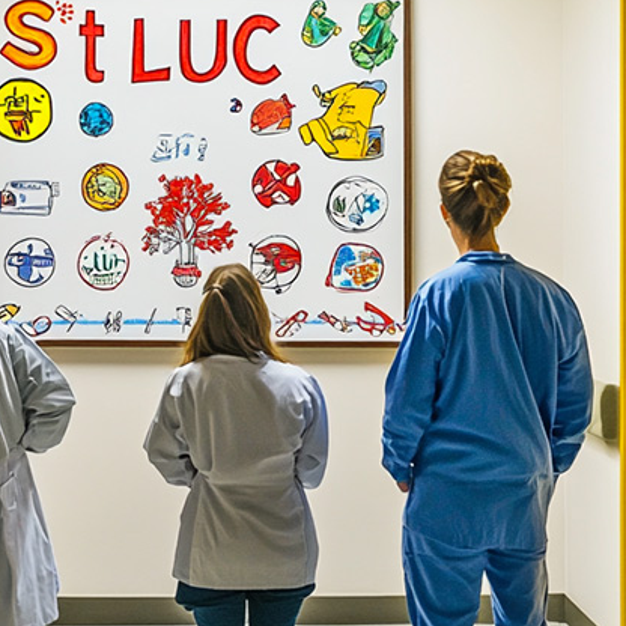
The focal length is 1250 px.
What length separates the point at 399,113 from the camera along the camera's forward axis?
420cm

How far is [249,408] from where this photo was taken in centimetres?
274

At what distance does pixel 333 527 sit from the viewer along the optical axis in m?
4.31

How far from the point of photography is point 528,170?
14.1 ft

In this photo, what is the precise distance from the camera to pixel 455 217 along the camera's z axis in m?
2.87

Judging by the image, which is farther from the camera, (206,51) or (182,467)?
(206,51)

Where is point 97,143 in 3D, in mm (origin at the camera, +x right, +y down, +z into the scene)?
(-717, -563, 4092)

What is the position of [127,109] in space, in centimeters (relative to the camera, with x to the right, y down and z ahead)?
(-62, -68, 410)

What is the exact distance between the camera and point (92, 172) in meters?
4.09

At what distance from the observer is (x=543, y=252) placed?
433cm

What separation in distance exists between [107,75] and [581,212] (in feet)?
5.31

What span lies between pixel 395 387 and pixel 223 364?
0.39 metres

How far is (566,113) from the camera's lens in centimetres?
429

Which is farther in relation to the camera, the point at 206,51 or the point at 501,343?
the point at 206,51

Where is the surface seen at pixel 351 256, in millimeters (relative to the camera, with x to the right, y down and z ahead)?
(126, -190, 4213)

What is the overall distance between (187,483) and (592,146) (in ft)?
6.29

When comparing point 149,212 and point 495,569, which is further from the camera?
point 149,212

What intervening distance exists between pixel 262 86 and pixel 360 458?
130cm

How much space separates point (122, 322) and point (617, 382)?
1579 millimetres

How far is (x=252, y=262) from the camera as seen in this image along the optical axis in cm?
418

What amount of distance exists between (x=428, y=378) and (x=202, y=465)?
53 cm
